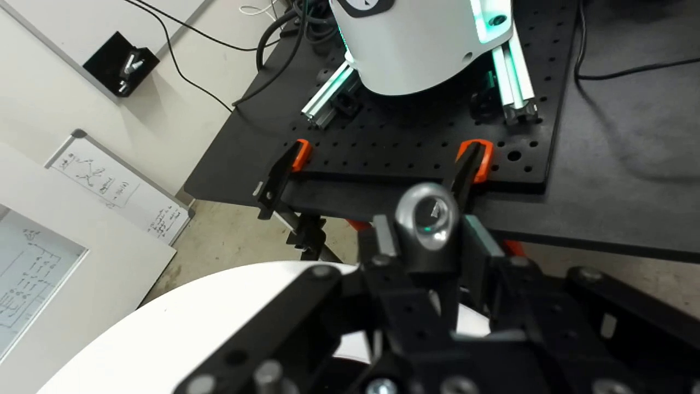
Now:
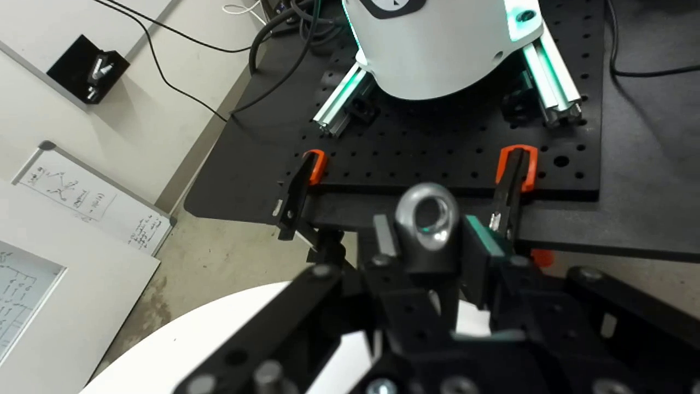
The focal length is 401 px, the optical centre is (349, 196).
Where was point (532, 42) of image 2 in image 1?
[501, 45]
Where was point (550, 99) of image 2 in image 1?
[508, 97]
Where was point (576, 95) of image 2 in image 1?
[531, 94]
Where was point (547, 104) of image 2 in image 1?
[504, 102]
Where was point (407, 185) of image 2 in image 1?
[378, 174]
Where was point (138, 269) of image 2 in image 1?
[154, 256]
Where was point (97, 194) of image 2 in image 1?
[121, 182]
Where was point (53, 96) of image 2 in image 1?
[87, 87]
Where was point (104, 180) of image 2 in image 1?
[128, 169]
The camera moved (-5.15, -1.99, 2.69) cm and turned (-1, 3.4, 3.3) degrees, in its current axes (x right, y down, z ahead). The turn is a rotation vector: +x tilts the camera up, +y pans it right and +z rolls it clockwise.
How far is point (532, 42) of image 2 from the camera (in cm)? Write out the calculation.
Same point in image 1: (501, 45)
Lens distortion: small
With the camera's turn undone = (501, 45) rotated by (1, -3.4, -3.3) degrees = (466, 32)
Disparity in x = 466 − 532 = -66 px
Pixels from centre = 466 − 349 = 117 px
Depth = (focal length × move right − pixels from centre × move ahead) ÷ disparity = (401 × (-5.15) − 117 × 2.69) ÷ (-66) = (-2065.15 − 314.73) ÷ (-66) = -2379.88 ÷ (-66) = 36.1 cm
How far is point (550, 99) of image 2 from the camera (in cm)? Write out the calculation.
Same point in image 1: (508, 97)
Lens distortion: small
With the camera's turn undone = (508, 97) rotated by (1, -3.4, -3.3) degrees = (476, 84)
Disparity in x = 476 − 550 = -74 px
Pixels from centre = 476 − 349 = 127 px
Depth = (focal length × move right − pixels from centre × move ahead) ÷ disparity = (401 × (-5.15) − 127 × 2.69) ÷ (-74) = (-2065.15 − 341.63) ÷ (-74) = -2406.78 ÷ (-74) = 32.5 cm
